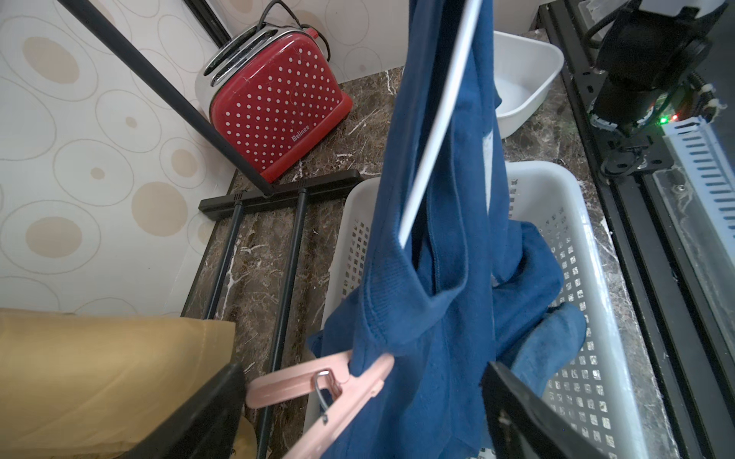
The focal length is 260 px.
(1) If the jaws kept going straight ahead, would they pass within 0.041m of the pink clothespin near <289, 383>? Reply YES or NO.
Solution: YES.
